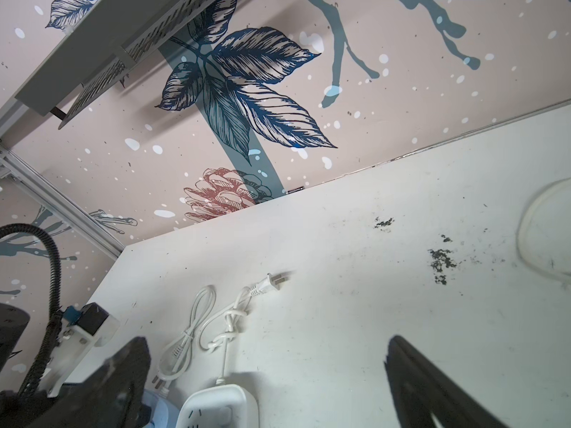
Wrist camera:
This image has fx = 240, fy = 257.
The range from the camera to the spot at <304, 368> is 29.0 centimeters.
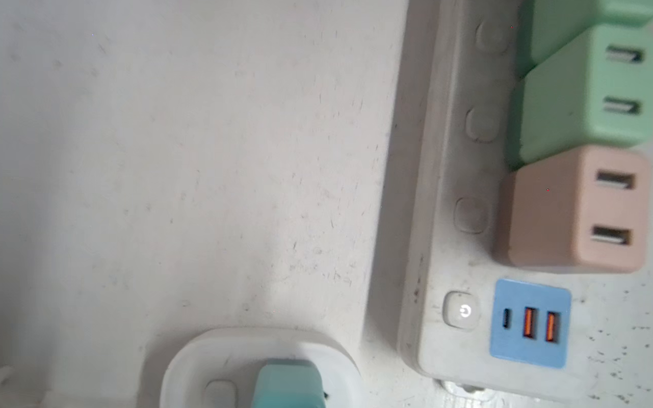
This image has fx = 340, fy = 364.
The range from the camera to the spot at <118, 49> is 20.0 centimeters.
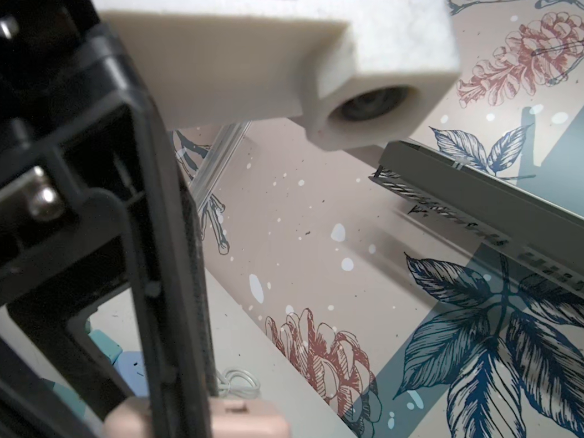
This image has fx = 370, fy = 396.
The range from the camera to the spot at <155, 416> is 6.0 centimeters.
